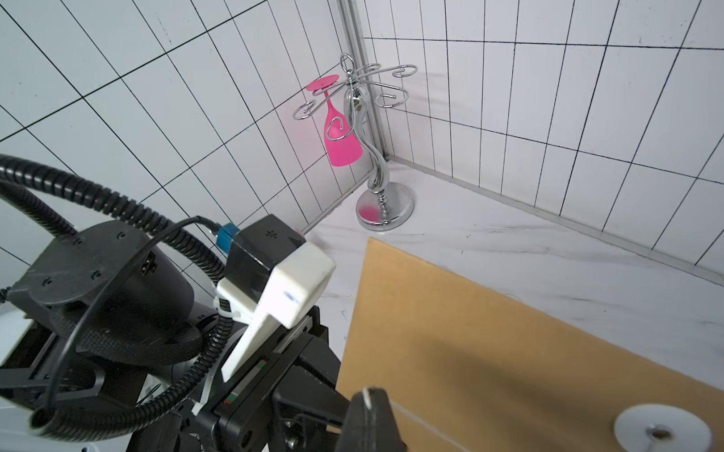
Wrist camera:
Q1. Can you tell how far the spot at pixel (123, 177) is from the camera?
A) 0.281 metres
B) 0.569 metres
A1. B

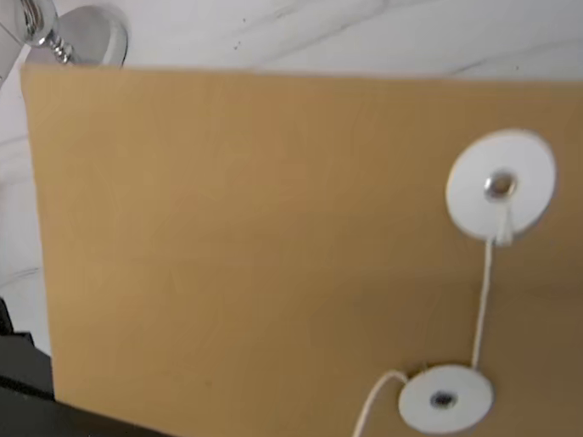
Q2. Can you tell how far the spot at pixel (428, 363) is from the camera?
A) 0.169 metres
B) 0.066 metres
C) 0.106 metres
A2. A

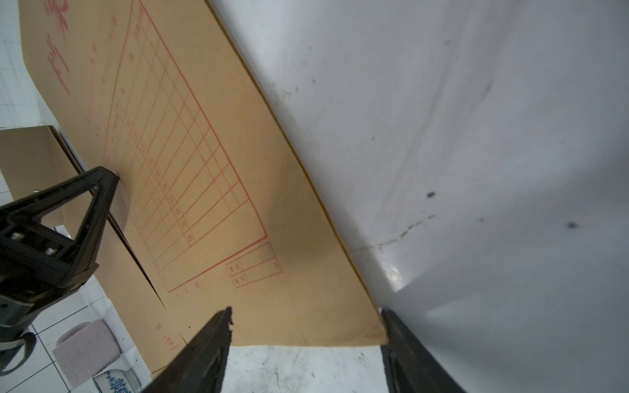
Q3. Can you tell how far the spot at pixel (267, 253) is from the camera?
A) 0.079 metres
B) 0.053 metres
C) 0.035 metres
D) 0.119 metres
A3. D

